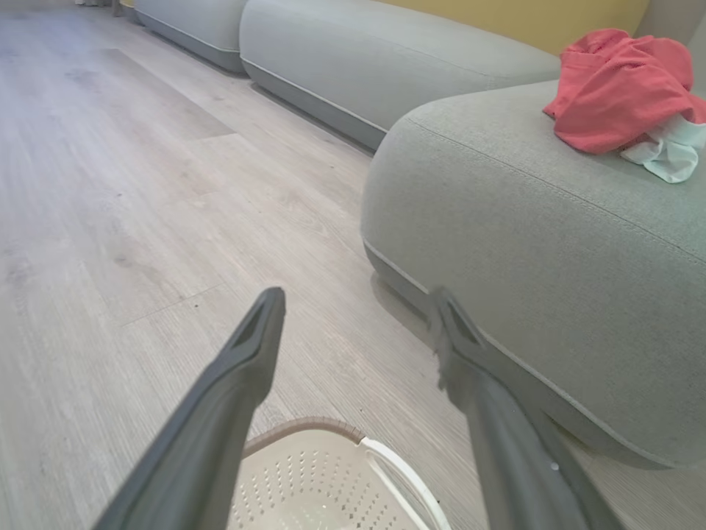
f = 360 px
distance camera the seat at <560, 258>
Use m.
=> 0.404
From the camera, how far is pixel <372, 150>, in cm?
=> 123.6
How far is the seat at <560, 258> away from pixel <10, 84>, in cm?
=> 191.5
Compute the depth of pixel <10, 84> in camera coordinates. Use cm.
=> 131.5
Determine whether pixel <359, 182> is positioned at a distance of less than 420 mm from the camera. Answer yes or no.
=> no
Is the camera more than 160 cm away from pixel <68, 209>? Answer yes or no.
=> no
